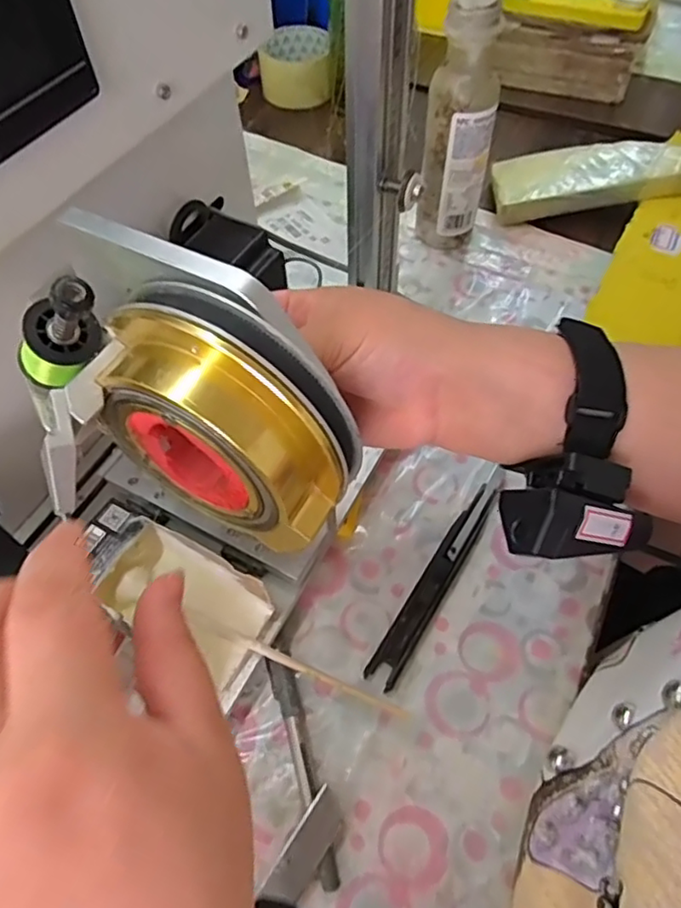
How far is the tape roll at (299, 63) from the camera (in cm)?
67.7
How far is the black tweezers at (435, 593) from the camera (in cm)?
37.8
